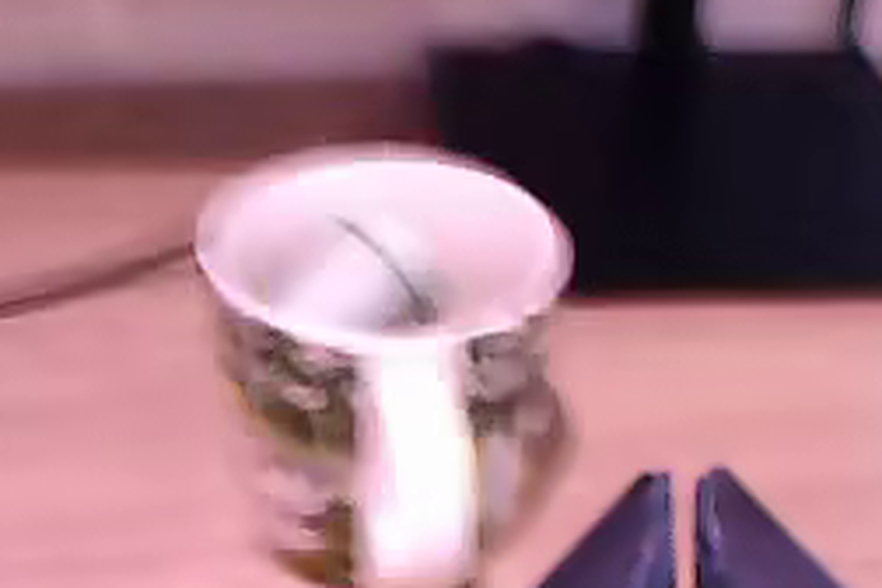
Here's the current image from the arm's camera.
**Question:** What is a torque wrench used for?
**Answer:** It is used to tighten a bolt or nut to a set torque.

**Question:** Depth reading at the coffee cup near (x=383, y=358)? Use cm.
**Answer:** approximately 33.7 cm

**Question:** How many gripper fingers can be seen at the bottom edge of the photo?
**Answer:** Two gripper fingers can be seen.

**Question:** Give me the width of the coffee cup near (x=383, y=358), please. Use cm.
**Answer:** approximately 7.1 cm

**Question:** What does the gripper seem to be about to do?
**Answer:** Pick up a mug

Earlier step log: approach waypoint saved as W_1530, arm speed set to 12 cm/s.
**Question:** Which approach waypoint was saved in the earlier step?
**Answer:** W_1530

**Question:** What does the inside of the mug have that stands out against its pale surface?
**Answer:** It has a thin, dark curved line.

